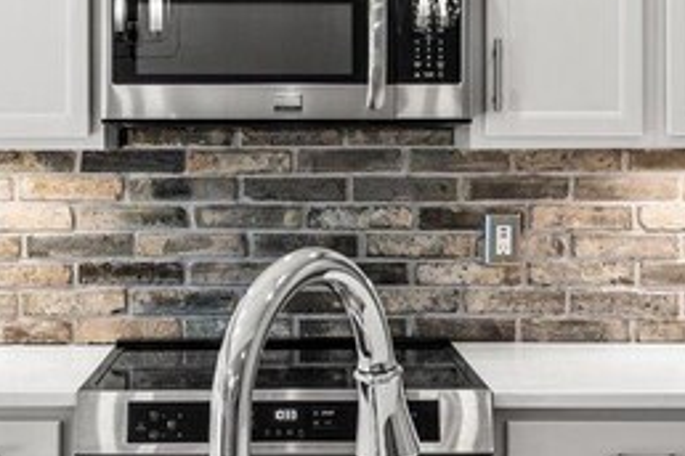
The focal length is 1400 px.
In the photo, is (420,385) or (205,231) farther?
(205,231)

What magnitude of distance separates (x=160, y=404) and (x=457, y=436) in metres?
0.56

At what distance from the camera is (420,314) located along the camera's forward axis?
10.8ft

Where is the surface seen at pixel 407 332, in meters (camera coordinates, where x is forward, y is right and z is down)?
(3.29, 0.15, 0.25)

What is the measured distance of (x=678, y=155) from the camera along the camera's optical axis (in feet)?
10.8

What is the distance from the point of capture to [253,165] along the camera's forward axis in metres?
3.28

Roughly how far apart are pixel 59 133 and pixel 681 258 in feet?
4.81

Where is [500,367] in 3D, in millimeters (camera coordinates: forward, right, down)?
(2959, 330, 292)

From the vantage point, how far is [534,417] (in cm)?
270

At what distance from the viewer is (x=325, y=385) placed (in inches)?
107

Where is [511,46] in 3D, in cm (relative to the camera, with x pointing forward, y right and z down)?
(298, 35, -38)

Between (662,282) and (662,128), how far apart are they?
0.48m

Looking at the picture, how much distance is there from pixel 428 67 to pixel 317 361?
69cm

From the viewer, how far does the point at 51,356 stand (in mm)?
3081

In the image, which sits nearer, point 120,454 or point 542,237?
point 120,454

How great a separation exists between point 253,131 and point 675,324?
109cm

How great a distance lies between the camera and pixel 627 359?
3.11m

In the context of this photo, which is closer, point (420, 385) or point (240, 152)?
point (420, 385)

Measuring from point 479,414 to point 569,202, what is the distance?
0.83m

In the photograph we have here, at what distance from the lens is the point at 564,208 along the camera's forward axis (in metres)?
3.31

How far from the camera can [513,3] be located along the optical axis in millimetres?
2977
